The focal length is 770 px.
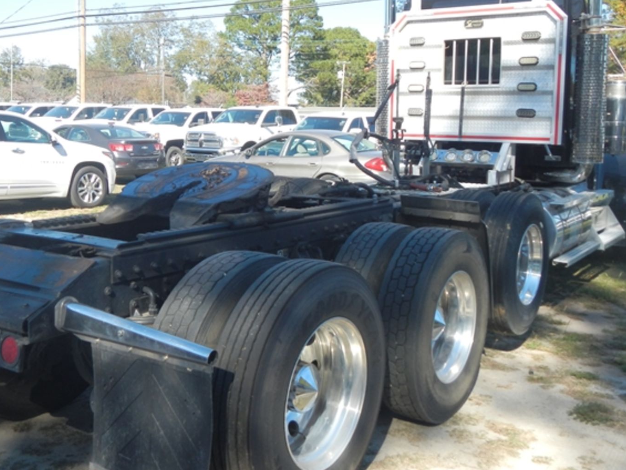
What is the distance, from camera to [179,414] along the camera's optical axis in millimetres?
2703

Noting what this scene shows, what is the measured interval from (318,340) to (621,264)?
6.99 metres

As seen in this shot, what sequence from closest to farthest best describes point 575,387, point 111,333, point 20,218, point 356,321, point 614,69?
point 111,333
point 356,321
point 575,387
point 614,69
point 20,218

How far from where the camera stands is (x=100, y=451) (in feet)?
9.40

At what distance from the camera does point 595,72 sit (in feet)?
24.5

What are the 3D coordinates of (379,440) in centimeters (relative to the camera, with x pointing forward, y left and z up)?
(426, -36, -112)

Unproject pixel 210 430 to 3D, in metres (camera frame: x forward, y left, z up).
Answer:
(2.68, 0.36, -0.68)

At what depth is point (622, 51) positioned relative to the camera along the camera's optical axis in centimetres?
2158

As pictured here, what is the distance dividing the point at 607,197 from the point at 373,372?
584cm

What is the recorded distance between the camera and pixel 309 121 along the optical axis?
21.1 m

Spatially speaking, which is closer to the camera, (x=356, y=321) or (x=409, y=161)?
(x=356, y=321)

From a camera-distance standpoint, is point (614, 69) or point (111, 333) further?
point (614, 69)

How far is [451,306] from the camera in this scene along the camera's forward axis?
4.81 meters

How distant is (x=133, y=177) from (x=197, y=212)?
14212 mm

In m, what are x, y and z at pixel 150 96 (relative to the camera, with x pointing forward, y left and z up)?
(68.38, 14.73, 12.54)

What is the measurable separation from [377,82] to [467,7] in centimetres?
118

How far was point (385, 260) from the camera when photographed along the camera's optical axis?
14.3ft

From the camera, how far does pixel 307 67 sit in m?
69.2

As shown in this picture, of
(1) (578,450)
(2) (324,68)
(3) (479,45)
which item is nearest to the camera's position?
(1) (578,450)

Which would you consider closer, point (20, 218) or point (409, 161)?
point (409, 161)

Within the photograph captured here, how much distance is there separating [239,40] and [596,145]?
67266 mm

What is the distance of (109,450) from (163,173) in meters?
2.37

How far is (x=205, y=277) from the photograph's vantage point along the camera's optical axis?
3246 millimetres
